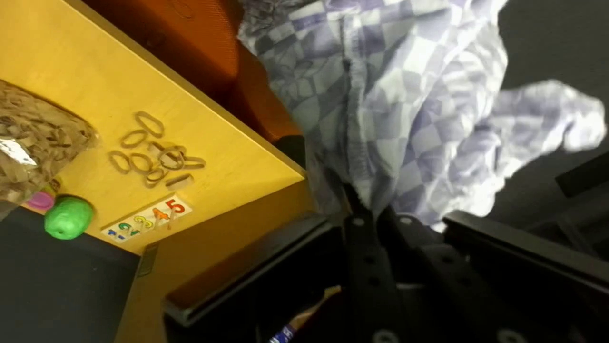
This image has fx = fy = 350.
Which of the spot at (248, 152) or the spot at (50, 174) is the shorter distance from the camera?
spot at (50, 174)
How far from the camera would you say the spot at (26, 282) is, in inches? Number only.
26.1
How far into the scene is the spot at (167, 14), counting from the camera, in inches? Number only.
29.8
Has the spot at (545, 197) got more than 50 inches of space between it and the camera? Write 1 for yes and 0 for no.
1
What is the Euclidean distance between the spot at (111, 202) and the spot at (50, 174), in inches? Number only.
8.4
